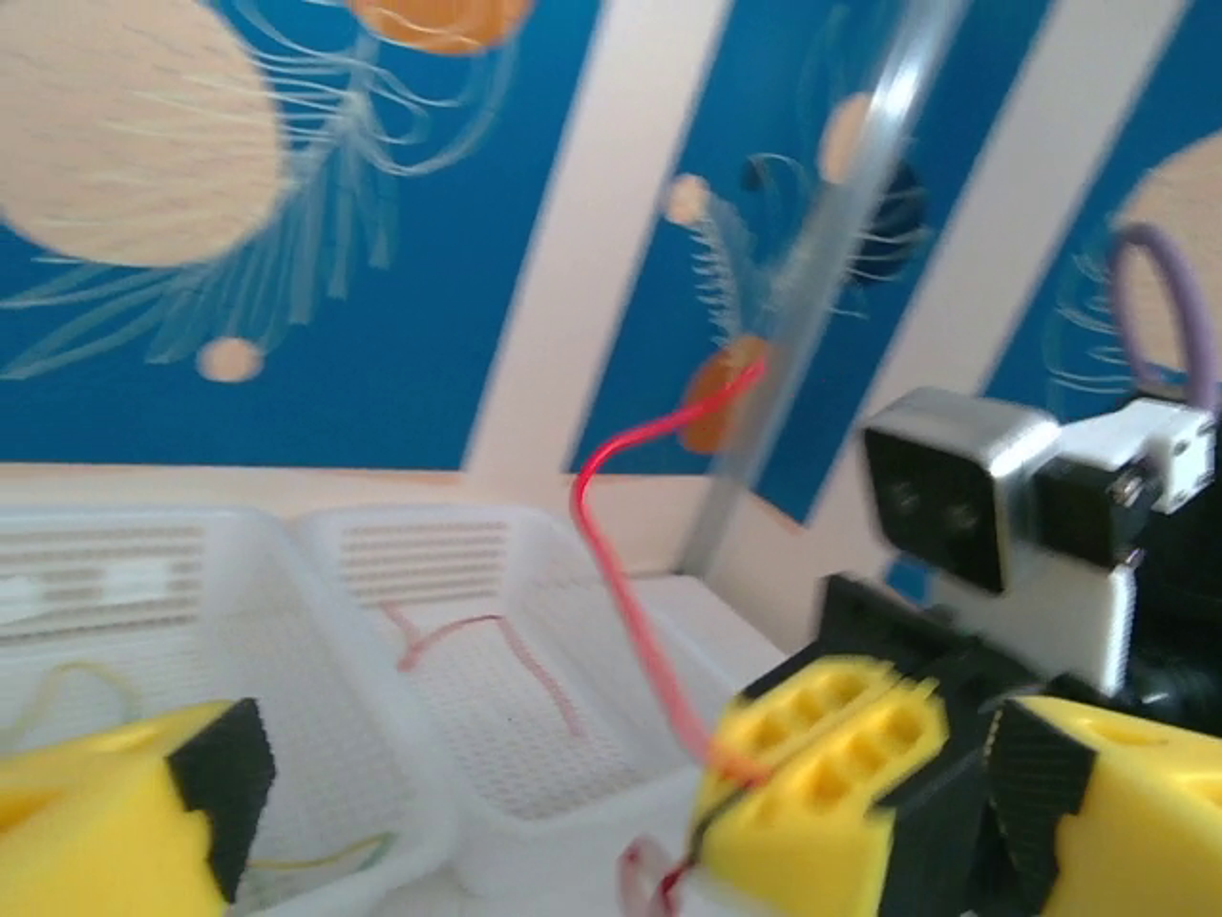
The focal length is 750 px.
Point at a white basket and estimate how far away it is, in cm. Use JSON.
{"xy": [499, 725], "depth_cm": 59.7}
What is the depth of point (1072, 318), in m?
0.720
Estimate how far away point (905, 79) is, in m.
0.821
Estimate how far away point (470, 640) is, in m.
0.684
